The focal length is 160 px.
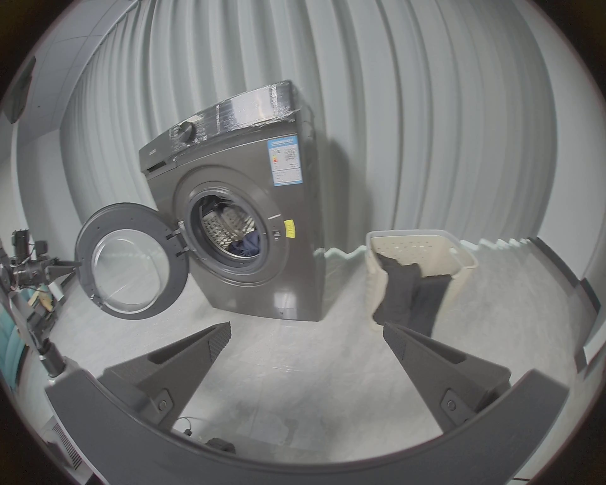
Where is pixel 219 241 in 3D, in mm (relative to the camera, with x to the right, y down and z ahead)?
(-383, 0, 696)

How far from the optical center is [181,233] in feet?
1.776

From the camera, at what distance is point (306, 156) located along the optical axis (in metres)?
0.382

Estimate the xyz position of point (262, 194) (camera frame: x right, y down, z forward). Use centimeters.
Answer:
(-11.0, -12.5, 41.7)

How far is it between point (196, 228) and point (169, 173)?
0.223m

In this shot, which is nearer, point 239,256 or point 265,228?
point 265,228

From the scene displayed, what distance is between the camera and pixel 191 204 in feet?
1.537

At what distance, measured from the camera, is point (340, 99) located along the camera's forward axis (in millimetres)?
643

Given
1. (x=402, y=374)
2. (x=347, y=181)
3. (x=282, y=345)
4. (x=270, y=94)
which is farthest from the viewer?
(x=347, y=181)

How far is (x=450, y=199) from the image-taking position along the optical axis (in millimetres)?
795

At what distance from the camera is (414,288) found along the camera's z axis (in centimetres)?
40.1

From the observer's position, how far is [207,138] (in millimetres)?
337

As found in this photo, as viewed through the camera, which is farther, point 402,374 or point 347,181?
point 347,181

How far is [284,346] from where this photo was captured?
24.30 inches

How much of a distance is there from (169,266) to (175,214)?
19.6 centimetres

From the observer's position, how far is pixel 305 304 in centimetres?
62.3

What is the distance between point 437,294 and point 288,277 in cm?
49.7

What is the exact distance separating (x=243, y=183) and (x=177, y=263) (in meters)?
0.420

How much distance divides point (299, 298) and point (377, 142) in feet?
2.866

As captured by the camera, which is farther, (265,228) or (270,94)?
(265,228)

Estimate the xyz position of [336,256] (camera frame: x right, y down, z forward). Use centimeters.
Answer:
(22.5, 10.0, 111.7)

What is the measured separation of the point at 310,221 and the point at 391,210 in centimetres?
68.8

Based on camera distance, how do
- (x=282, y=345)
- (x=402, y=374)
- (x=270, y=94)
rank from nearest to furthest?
(x=270, y=94) < (x=402, y=374) < (x=282, y=345)
